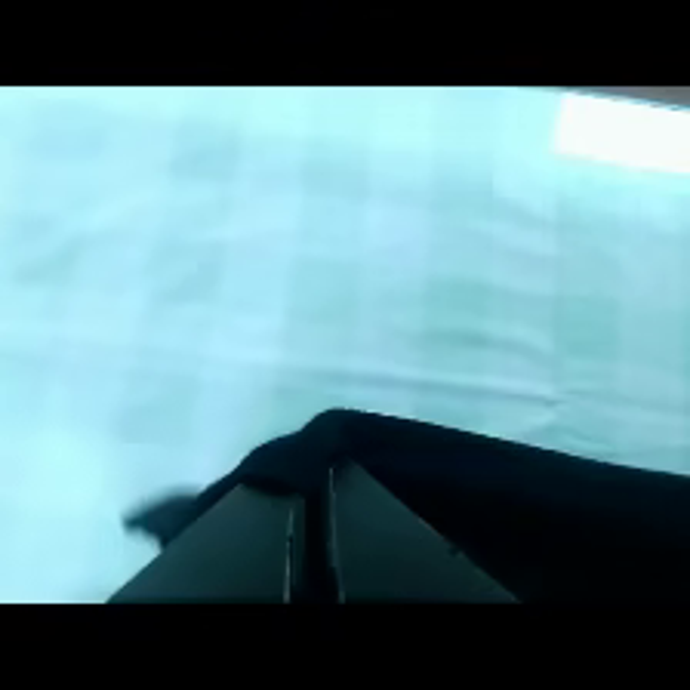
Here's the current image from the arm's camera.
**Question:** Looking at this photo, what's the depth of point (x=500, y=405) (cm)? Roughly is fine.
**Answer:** approx. 40 cm

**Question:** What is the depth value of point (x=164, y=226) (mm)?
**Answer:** approx. 410 mm

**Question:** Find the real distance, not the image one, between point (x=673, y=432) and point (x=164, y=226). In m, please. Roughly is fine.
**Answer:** approx. 0.30 m

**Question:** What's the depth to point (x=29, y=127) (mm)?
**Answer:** approx. 419 mm

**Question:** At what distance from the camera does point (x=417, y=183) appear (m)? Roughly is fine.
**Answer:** approx. 0.43 m

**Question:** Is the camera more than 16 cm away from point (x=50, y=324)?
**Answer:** yes

